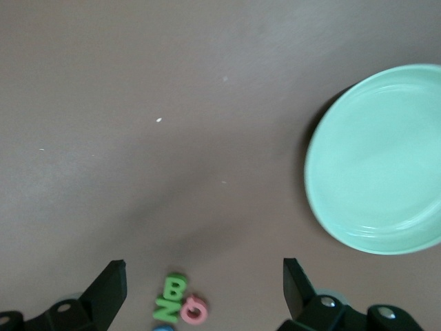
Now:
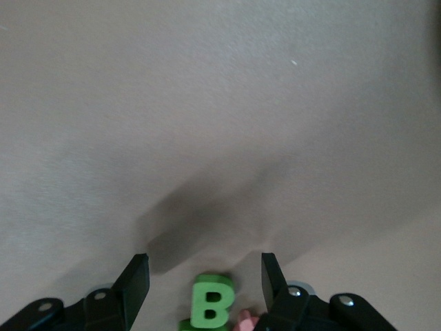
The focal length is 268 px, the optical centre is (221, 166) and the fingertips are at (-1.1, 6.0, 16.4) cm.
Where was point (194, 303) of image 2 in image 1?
[165, 287]
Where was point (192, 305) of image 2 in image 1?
[164, 288]
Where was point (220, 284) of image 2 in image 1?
[179, 279]
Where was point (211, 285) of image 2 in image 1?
[175, 279]
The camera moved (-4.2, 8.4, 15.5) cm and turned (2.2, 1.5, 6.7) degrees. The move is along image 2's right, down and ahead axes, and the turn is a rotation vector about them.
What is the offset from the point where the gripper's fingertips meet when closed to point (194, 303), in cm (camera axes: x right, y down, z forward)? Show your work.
Same point in image 1: (165, 287)
Lens distortion: small
Without the rotation = (165, 287) rotated by (-2.2, -1.5, -6.7) degrees = (172, 307)
Shift in x = 172 - 194 = -22 px
Pixels from centre = 172 - 221 = -49 px
Depth = (focal length · move right - pixels from centre · move ahead) / shift = (268 · (-4.2) - (-49) · 15.5) / (-22) = (-1125.6 - (-759.5)) / (-22) = -366.1 / (-22) = 16.6 cm
Right of the camera ≈ -1.8 cm
Down from the camera ≈ 8.6 cm
From the fingertips = (right, down, depth) - fingertips = (-1.8, 8.6, 16.6) - (-1.1, 6.0, 16.4) = (-0.7, 2.6, 0.2) cm
Would the fingertips close on that exact spot? no
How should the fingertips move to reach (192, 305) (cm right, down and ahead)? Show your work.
Same point in image 1: (164, 288)
Lens distortion: small
Without the rotation = (164, 288) rotated by (-2.2, -1.5, -6.7) degrees = (171, 308)
Shift in x = 171 - 192 = -21 px
Pixels from centre = 171 - 221 = -50 px
Depth = (focal length · move right - pixels from centre · move ahead) / shift = (268 · (-4.2) - (-50) · 15.5) / (-21) = (-1125.6 - (-775)) / (-21) = -350.6 / (-21) = 16.7 cm
Right of the camera ≈ -1.9 cm
Down from the camera ≈ 8.8 cm
From the fingertips = (right, down, depth) - fingertips = (-1.9, 8.8, 16.7) - (-1.1, 6.0, 16.4) = (-0.8, 2.8, 0.3) cm
Would the fingertips close on that exact spot? no
